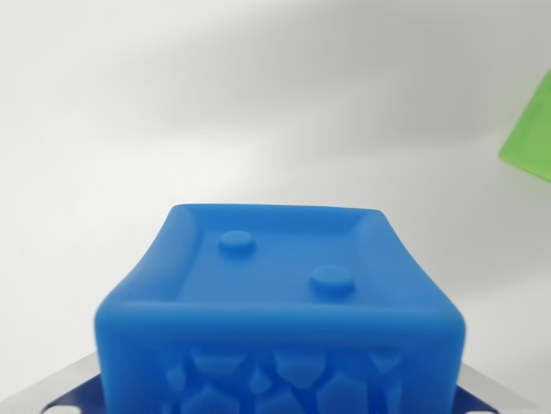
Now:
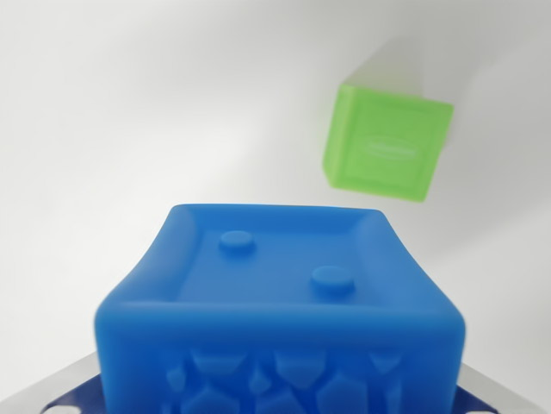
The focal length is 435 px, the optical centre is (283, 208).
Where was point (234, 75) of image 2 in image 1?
[441, 30]
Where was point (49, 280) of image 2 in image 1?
[151, 210]
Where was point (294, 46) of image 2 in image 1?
[516, 16]
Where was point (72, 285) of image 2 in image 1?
hidden
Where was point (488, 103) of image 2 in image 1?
out of view
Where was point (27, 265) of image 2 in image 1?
[131, 186]
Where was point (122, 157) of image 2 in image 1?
[283, 91]
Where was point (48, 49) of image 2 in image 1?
out of view
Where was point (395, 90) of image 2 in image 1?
out of view
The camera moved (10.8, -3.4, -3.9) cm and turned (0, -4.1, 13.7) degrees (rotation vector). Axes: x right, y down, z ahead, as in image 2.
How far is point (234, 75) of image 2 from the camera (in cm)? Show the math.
Same point in image 1: (441, 30)
Lens distortion: small
Without the rotation = (441, 30) rotated by (0, 4.1, -13.7) degrees = (428, -11)
Disparity in x = 428 - 234 = 194 px
Pixels from centre = 428 - 283 = 145 px
Depth = (focal length * move right - pixels from centre * move ahead) / disparity = (435 * 10.8 - 145 * (-3.9)) / 194 = (4698 - (-565.5)) / 194 = 5263.5 / 194 = 27.1 cm
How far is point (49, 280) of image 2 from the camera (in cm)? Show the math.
Same point in image 1: (151, 210)
Lens distortion: small
Without the rotation = (151, 210) rotated by (0, 4.1, -13.7) degrees = (188, 237)
Disparity in x = 188 - 49 = 139 px
Pixels from centre = 188 - 283 = -95 px
Depth = (focal length * move right - pixels from centre * move ahead) / disparity = (435 * 10.8 - (-95) * (-3.9)) / 139 = (4698 - 370.5) / 139 = 4327.5 / 139 = 31.1 cm
